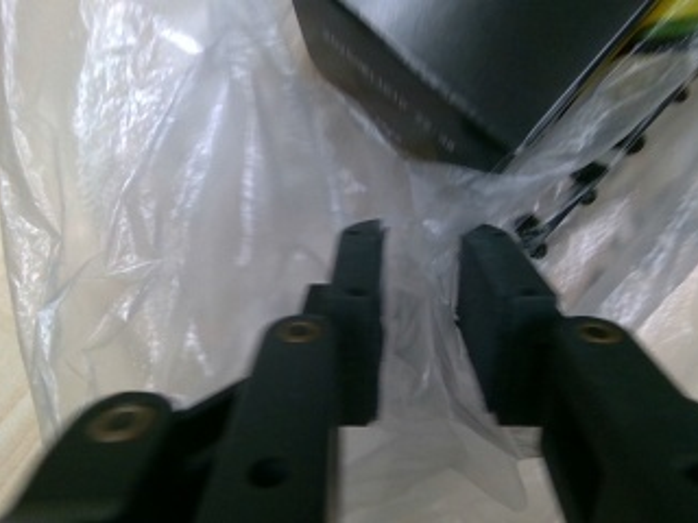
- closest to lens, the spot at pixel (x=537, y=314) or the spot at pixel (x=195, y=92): The spot at pixel (x=537, y=314).
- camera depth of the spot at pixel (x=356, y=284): 8.2 centimeters.
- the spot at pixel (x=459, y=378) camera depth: 10.8 centimeters.
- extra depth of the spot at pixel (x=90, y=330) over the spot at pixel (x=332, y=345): 5.9 centimeters.
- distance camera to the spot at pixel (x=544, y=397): 7.5 centimeters.
